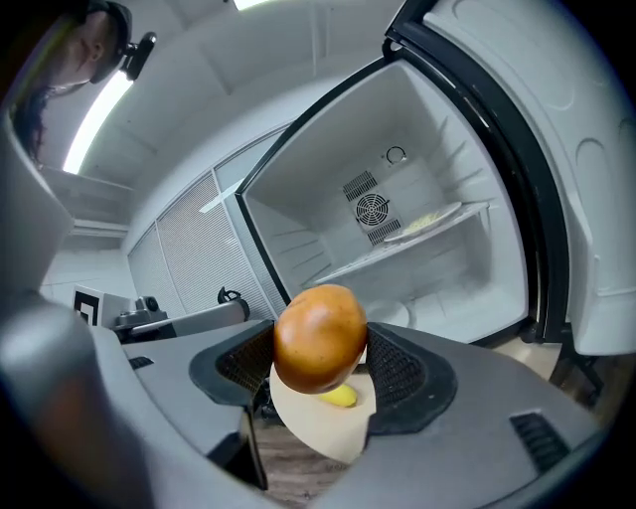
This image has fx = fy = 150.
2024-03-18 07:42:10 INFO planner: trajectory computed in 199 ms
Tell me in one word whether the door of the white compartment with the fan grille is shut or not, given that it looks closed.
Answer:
Open
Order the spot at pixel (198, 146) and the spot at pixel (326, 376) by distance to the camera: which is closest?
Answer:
The spot at pixel (326, 376)
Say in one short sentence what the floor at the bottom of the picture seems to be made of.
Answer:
It seems to be made of wood or a wood-look material.
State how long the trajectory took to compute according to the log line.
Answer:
199 ms
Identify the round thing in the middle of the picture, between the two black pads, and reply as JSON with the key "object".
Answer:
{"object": "orange-brown fruit or vegetable"}
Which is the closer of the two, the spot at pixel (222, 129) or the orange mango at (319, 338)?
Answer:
The orange mango at (319, 338)
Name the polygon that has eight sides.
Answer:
An octagon
